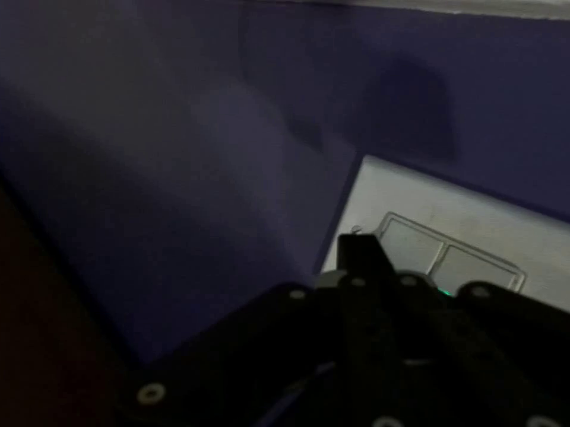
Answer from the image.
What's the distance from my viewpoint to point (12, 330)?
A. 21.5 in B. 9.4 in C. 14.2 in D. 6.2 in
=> C
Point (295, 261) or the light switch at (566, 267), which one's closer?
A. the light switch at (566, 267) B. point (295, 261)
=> A
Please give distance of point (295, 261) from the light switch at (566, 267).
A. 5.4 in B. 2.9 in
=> A
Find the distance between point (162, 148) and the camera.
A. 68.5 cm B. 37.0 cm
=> B
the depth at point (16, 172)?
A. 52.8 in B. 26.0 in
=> B
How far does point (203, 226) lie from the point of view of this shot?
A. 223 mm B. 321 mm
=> B
